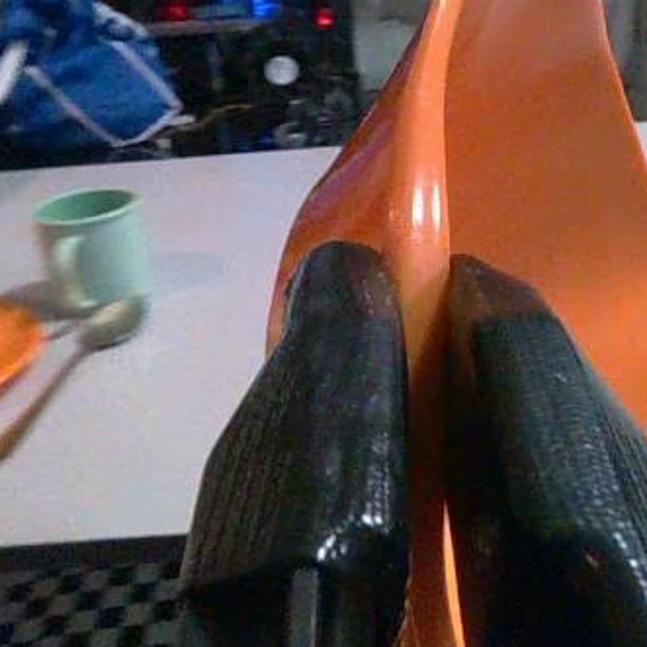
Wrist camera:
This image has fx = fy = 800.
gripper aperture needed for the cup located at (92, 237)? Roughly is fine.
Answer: 73 mm
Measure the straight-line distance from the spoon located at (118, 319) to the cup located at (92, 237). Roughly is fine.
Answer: 62 mm
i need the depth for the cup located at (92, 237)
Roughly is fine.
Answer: 571 mm
